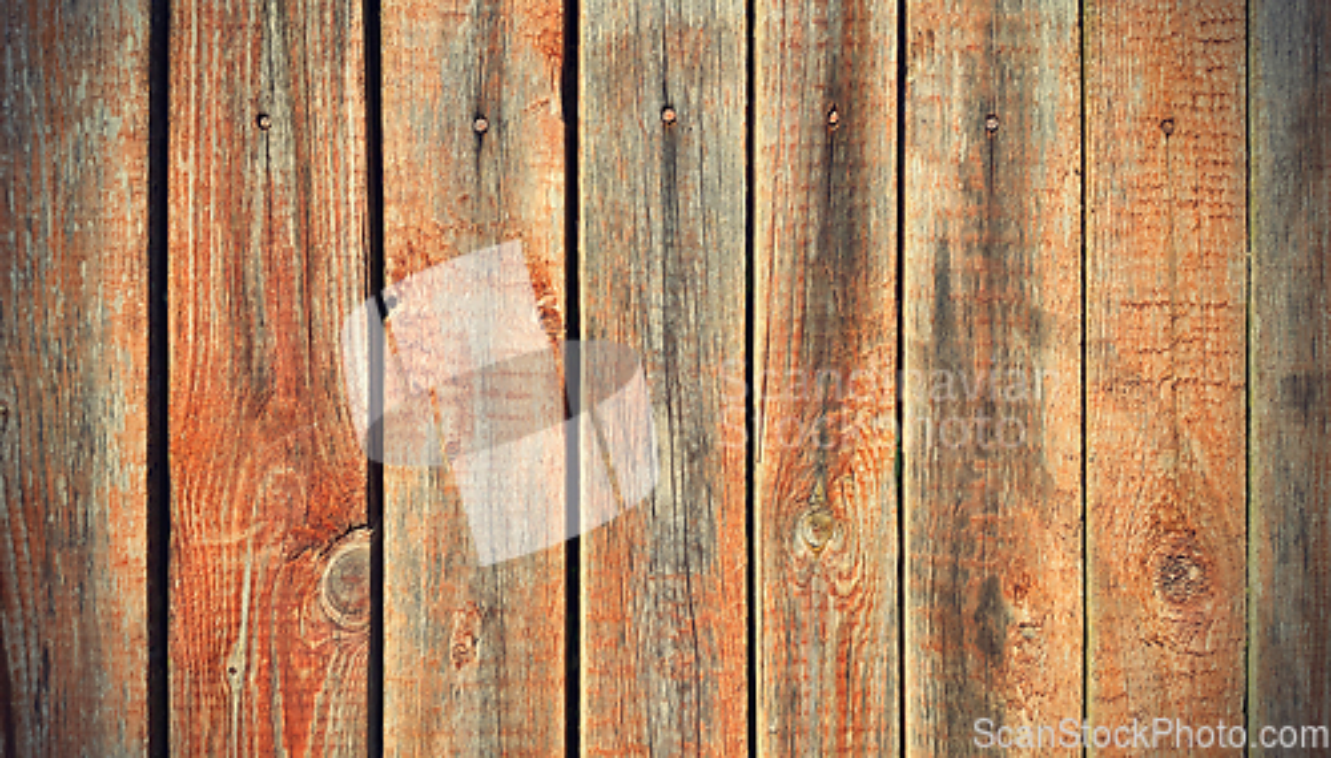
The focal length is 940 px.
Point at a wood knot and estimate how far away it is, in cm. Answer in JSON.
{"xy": [347, 583], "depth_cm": 50.3}
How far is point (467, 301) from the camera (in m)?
0.501
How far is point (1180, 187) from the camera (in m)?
0.517
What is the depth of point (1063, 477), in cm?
51.6
